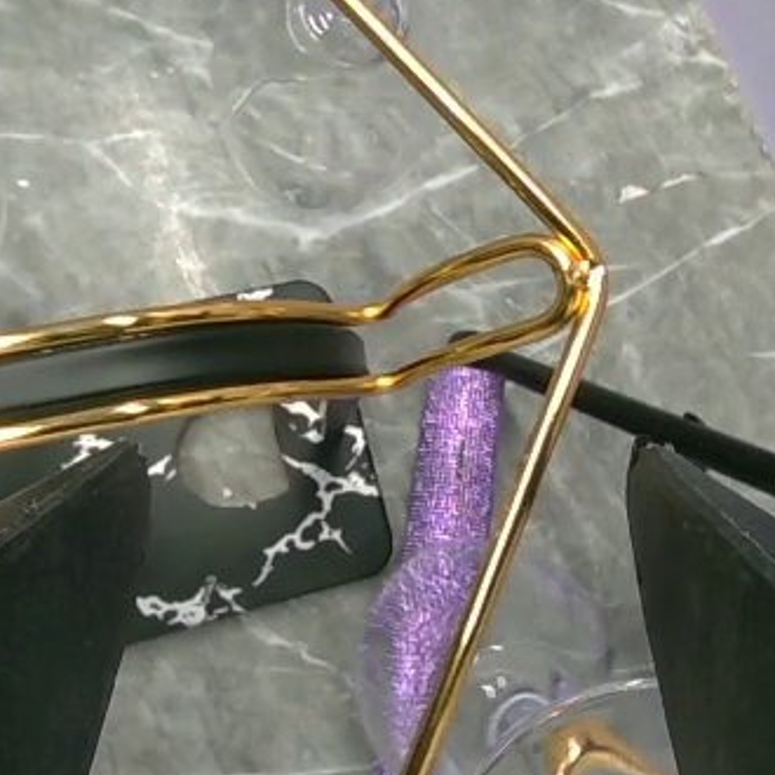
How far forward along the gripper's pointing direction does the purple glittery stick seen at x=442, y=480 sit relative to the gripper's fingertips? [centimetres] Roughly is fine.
14
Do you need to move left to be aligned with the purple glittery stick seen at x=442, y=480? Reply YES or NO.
NO.
